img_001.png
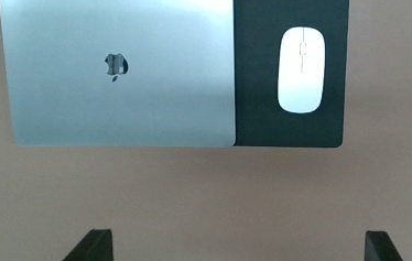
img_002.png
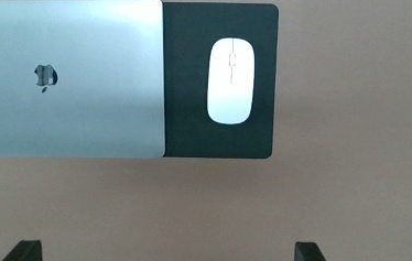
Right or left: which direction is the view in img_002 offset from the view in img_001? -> Right.
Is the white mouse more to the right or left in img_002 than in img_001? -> Left.
